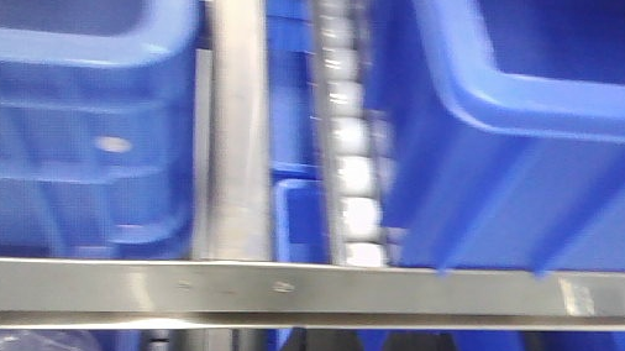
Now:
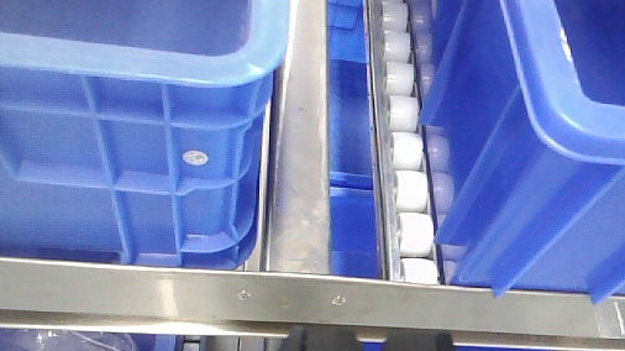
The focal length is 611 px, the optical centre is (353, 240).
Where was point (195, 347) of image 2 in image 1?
[164, 346]
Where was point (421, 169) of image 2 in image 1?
[366, 155]
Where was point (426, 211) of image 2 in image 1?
[370, 196]
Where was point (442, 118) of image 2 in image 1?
[381, 101]
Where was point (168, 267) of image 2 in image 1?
[104, 259]
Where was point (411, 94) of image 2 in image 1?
[356, 80]
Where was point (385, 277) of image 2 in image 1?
[330, 262]
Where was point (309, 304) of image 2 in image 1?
[253, 292]
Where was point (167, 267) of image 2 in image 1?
[103, 259]
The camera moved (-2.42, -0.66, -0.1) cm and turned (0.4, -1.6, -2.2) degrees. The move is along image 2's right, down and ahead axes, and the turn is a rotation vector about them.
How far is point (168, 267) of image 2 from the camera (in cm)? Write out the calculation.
Same point in image 1: (104, 259)
Lens distortion: small
Corrected for the turn = (104, 259) rotated by (-0.4, 1.6, 2.2) degrees = (123, 254)
Parallax in x = 123 - 168 = -45 px
Pixels from centre = 123 - 353 = -230 px
Depth = (focal length × move right - pixels from centre × move ahead) / parallax = (611 × (-2.42) - (-230) × (-0.1)) / (-45) = (-1478.62 - 23) / (-45) = -1501.62 / (-45) = 33.4 cm
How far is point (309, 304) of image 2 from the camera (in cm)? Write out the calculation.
Same point in image 1: (253, 292)
Lens distortion: small
Corrected for the turn = (253, 292) rotated by (-0.4, 1.6, 2.2) degrees = (268, 293)
Parallax in x = 268 - 309 = -41 px
Pixels from centre = 268 - 353 = -85 px
Depth = (focal length × move right - pixels from centre × move ahead) / parallax = (611 × (-2.42) - (-85) × (-0.1)) / (-41) = (-1478.62 - 8.5) / (-41) = -1487.12 / (-41) = 36.3 cm
